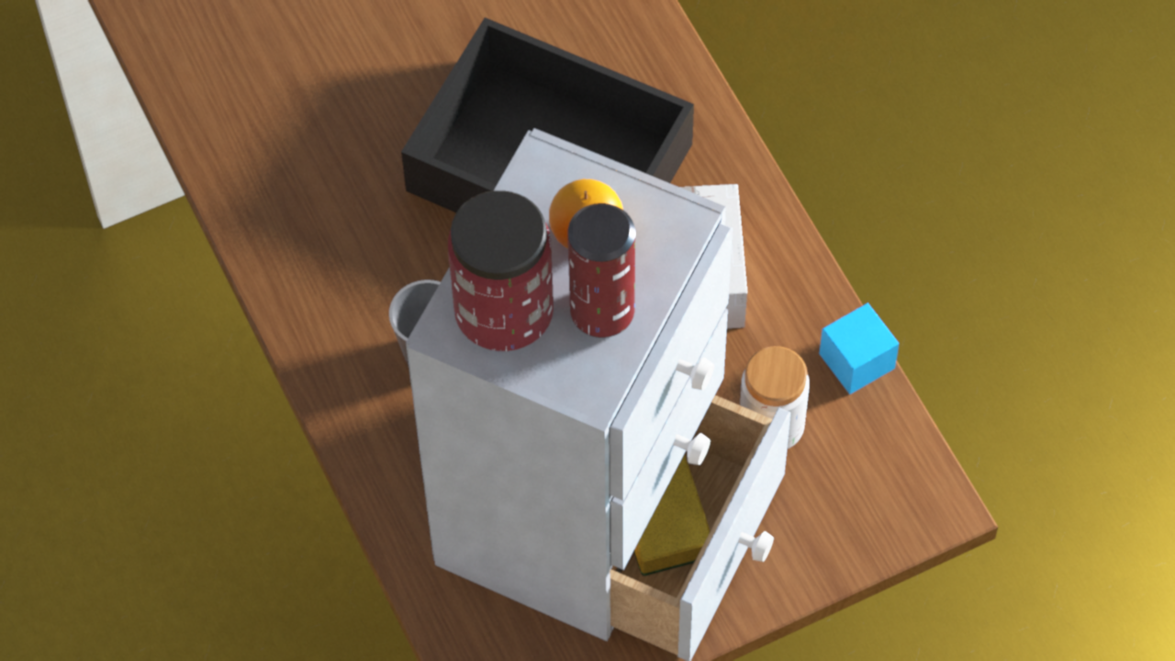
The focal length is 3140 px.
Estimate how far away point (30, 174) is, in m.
4.215
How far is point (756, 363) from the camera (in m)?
2.917
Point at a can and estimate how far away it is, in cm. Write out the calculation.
Location: (601, 269)
Edge pixels: (569, 270), (634, 270)
Size in the image = 634 - 569 = 65 px
Physical size ≈ 5.2 cm
Depth = focal length × physical size / size in the image = 3140 × 5.2 / 65 = 251.2 cm
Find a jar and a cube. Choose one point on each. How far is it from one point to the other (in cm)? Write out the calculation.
Jar: pixel (777, 386), depth ≈ 290.5 cm
Cube: pixel (858, 348), depth ≈ 298.8 cm
Gap across the image ≈ 9.0 cm
Depth gap = 298.8 - 290.5 = 8.3 cm
Straight-line distance = √(gap across the image² + depth gap²) = √(9.0² + 8.3²) = 12.2 cm
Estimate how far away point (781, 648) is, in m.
3.878
